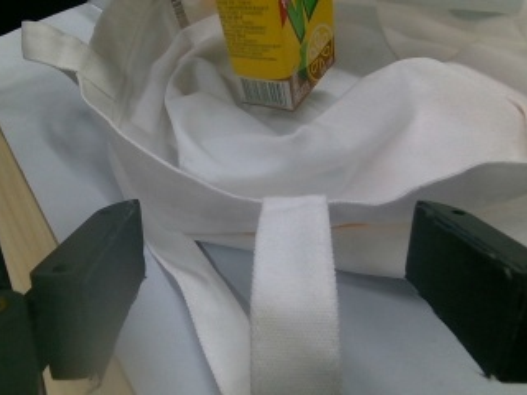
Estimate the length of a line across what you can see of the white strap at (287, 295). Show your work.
True size ≈ 1.7 cm
Edge pixels: (252, 295), (336, 295)
Size in the image = 336 − 252 = 84 px
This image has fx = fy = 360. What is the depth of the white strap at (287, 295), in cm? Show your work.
Distance = focal length × true size ÷ size in the image = 360 × 1.7 ÷ 84 = 7.3 cm
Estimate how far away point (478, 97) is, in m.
0.182
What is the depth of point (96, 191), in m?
0.243
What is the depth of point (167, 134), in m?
0.215
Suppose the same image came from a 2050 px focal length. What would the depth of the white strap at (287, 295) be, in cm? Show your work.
Distance = focal length × true size ÷ size in the image = 2050 × 1.7 ÷ 84 = 41.5 cm
